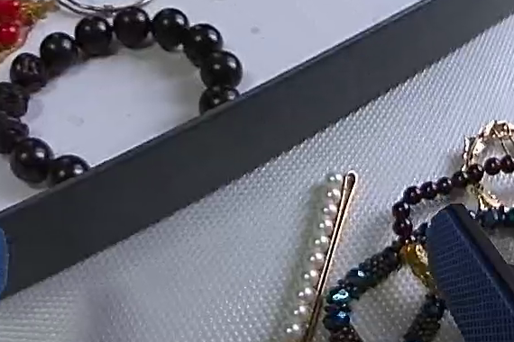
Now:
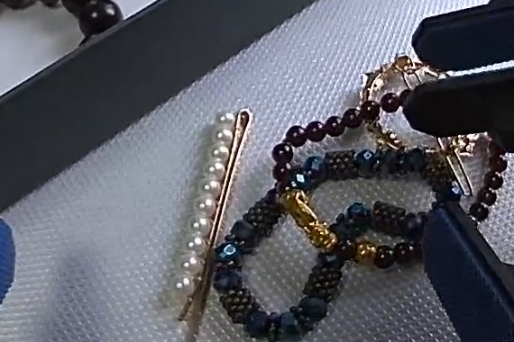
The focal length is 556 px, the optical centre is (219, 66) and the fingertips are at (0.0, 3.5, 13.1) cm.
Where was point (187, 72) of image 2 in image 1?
[300, 131]
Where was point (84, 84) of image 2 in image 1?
[219, 137]
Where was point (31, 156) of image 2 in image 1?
[157, 197]
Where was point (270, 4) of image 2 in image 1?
[384, 73]
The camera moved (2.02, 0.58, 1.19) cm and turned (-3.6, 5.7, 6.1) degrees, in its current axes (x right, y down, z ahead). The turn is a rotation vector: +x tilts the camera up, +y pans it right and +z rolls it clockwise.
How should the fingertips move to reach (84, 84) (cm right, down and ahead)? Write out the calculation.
Match in image 1: (219, 137)
Lens distortion: small
With the camera's turn undone = (219, 137) rotated by (3.6, -5.7, -6.1) degrees = (169, 105)
Disparity in x = 169 - 84 = 85 px
Pixels from centre = 169 - 219 = -50 px
Depth = (focal length · move right - pixels from centre · move ahead) / disparity = (556 · 2.02 - (-50) · 1.19) / 85 = (1123.12 - (-59.5)) / 85 = 1182.62 / 85 = 13.9 cm
Right of the camera = (x - centre x) · depth / focal length = (84 - 219) · 13.9 / 556 = -3.4 cm
Down from the camera = (y - centre y) · depth / focal length = (84 - 66) · 13.9 / 556 = 0.5 cm
Offset = (right, down, depth) - fingertips = (-3.4, 0.5, 13.9) - (0.0, 3.5, 13.1) = (-3.4, -3.0, 0.8) cm
Would the fingertips close on that exact spot? no
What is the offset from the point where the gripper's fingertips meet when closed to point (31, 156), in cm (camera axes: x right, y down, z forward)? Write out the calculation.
Match in image 1: (157, 197)
Lens distortion: too large to triangulate
Depth by eye ≈ 13.6 cm
Right of the camera ≈ -4.8 cm
Down from the camera ≈ 2.3 cm
Offset = (right, down, depth) - fingertips = (-4.8, 2.3, 13.6) - (0.0, 3.5, 13.1) = (-4.8, -1.2, 0.5) cm
Would the fingertips close on that exact spot? maybe
